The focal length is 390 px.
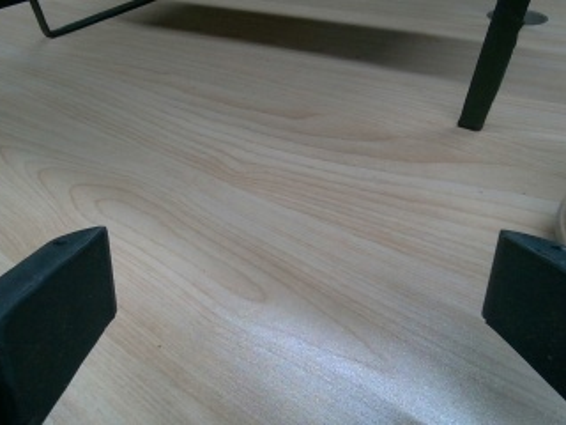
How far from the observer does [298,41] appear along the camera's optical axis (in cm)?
45.5

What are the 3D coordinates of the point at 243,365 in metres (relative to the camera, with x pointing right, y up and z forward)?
(-0.017, -0.066, 0.165)

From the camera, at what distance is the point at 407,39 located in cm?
44.9

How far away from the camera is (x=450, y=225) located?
0.227 meters

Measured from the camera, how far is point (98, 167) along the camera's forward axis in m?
0.273

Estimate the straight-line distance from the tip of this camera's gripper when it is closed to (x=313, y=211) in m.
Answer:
0.125

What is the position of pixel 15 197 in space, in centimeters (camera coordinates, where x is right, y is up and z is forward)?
(-18.1, 1.0, 24.9)

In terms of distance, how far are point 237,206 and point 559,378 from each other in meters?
0.185

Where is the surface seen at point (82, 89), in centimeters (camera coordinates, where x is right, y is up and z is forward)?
(-19.9, 12.2, 37.0)

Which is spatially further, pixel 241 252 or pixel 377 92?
pixel 377 92

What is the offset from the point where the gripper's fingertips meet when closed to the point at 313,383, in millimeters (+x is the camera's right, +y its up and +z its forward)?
(10, -64, 46)

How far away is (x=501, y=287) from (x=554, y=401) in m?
0.098

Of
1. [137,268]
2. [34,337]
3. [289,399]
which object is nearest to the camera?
[34,337]

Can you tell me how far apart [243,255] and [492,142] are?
20.8 centimetres

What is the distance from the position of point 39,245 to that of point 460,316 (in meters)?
0.227

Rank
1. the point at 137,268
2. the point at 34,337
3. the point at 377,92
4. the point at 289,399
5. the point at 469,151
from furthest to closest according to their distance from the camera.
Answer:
the point at 377,92
the point at 469,151
the point at 137,268
the point at 289,399
the point at 34,337

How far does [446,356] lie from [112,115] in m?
0.309

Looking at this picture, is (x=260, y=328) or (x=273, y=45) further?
(x=273, y=45)

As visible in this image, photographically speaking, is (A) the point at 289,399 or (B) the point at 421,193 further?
(B) the point at 421,193

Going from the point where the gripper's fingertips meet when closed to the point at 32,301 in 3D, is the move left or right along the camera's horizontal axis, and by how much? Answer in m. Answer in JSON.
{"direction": "left", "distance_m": 0.045}

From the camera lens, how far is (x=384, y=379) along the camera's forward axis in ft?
0.527

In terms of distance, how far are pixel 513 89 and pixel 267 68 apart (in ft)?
0.753

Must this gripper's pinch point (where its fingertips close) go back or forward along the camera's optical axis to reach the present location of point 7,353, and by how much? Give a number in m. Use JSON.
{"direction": "back", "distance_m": 0.057}

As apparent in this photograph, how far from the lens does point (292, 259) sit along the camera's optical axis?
20.9 cm

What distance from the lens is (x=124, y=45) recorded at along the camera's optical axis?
45.9 cm

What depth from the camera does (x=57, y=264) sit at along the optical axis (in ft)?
0.230

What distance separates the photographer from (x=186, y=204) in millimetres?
242
